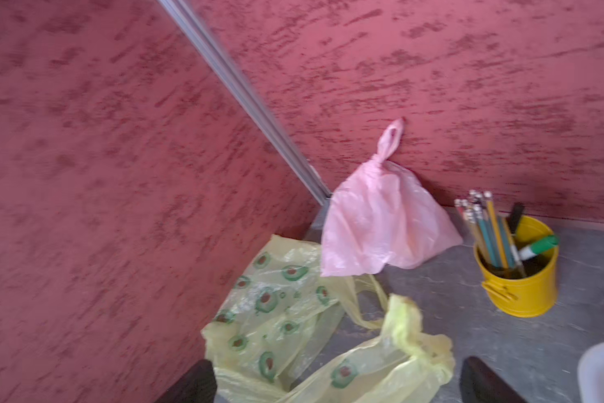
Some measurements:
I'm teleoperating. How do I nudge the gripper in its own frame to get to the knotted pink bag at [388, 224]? Right: 3.6 inches, down: 5.1 inches, forward: 14.0 inches
